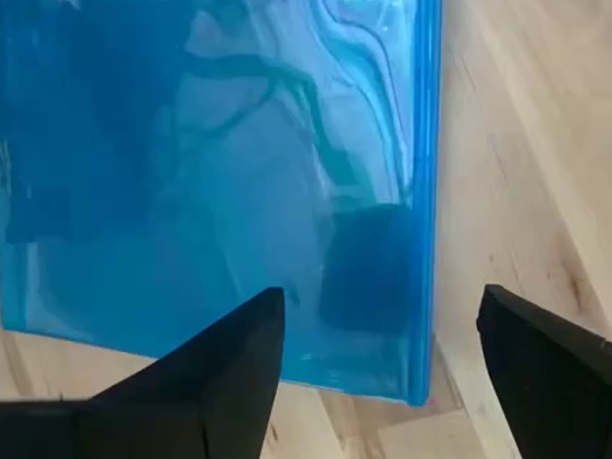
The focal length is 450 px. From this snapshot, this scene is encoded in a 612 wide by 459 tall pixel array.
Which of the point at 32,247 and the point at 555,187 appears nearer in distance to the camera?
the point at 555,187

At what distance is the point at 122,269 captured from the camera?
0.543 ft

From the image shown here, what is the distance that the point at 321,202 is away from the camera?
132mm

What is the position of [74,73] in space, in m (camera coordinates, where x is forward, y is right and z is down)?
(0.164, -0.083, -0.056)

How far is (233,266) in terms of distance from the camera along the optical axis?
14.7cm

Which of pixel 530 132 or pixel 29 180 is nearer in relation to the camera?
pixel 530 132

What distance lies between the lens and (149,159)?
0.510ft

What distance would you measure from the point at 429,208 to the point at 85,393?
0.160 metres

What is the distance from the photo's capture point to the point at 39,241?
179 millimetres

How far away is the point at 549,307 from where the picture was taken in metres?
0.114

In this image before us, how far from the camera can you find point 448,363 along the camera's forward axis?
0.127 meters

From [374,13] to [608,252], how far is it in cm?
8.9

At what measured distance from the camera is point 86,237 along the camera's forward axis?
0.170 meters

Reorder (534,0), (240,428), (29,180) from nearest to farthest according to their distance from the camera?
(240,428) < (534,0) < (29,180)

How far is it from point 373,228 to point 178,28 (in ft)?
0.297

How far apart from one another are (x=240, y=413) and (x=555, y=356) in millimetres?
52

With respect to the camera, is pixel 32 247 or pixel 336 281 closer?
pixel 336 281

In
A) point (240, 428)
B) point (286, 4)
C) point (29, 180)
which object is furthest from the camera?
point (29, 180)

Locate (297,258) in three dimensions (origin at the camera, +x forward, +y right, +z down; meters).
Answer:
(0.137, -0.002, 0.009)

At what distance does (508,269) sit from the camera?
11.7cm

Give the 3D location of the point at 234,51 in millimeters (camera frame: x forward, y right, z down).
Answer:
(138, -22, -55)

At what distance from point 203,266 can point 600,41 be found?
132mm

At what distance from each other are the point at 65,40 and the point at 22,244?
8.0cm
